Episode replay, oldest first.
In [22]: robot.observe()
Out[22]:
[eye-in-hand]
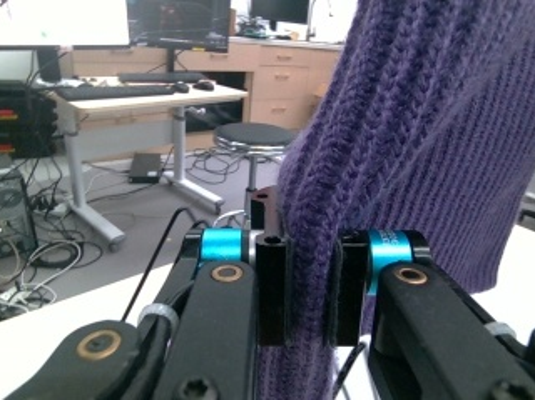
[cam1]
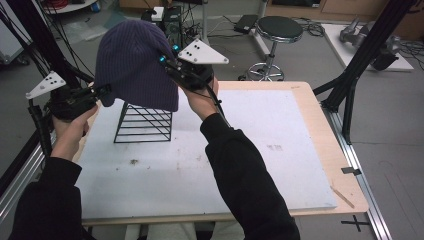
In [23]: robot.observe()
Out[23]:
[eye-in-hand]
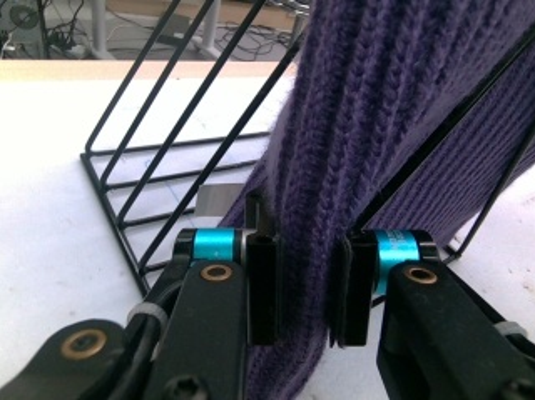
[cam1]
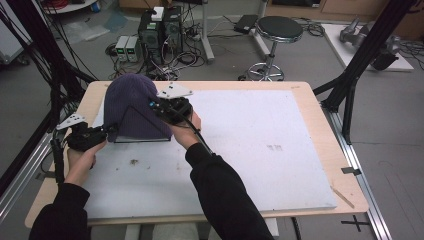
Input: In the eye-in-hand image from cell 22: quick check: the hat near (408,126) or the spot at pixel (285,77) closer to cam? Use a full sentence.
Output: Comparing how far the hat near (408,126) and the spot at pixel (285,77) are from the camera, the nearer is the hat near (408,126).
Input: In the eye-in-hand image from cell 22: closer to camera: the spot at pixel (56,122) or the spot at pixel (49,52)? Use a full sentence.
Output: Between the spot at pixel (56,122) and the spot at pixel (49,52), the one more in the foreground is the spot at pixel (49,52).
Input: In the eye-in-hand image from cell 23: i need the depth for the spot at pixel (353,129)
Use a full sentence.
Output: In camera coordinates, the spot at pixel (353,129) has a depth of 0.08 meters.
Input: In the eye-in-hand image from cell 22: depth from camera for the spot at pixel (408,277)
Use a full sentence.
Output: Seen from the camera, the spot at pixel (408,277) lies at a depth of 0.07 meters.
